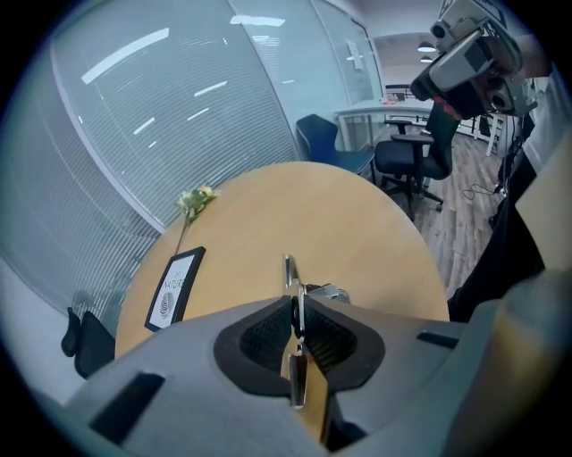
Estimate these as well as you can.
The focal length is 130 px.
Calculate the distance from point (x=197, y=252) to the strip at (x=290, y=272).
About 238 millimeters.
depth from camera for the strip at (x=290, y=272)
About 167 millimeters.
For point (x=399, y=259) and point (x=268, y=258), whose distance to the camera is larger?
Point (x=268, y=258).
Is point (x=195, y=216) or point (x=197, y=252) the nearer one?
Point (x=197, y=252).
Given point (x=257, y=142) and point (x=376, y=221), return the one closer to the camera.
Point (x=376, y=221).
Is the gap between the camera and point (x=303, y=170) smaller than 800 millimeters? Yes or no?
Yes.
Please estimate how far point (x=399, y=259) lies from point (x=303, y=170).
About 332 millimeters.
